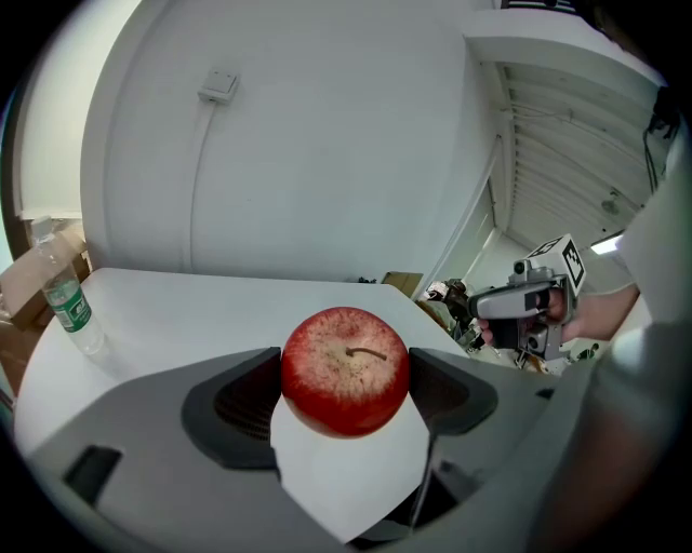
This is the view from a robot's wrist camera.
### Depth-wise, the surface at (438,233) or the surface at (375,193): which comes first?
the surface at (375,193)

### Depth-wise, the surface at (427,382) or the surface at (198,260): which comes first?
the surface at (427,382)

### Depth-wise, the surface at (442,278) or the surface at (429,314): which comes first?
the surface at (429,314)

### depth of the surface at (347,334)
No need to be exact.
~8 cm

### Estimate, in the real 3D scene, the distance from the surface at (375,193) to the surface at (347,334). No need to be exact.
~69 cm

